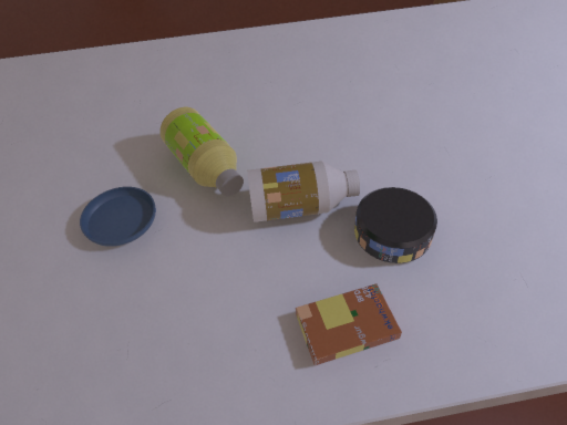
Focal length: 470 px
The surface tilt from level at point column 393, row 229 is 0 degrees.
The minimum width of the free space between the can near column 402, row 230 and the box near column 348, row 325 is 1.4 inches.
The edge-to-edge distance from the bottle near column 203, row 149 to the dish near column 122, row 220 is 2.0 inches.
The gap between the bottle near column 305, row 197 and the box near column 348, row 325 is 3.9 inches.
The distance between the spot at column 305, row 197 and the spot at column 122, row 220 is 8.6 inches.
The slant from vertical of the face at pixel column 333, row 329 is 90 degrees.
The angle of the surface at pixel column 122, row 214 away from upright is 90 degrees.
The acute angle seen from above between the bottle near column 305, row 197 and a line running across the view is 8 degrees.
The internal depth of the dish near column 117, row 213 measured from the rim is 0.4 inches.
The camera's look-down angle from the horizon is 50 degrees.
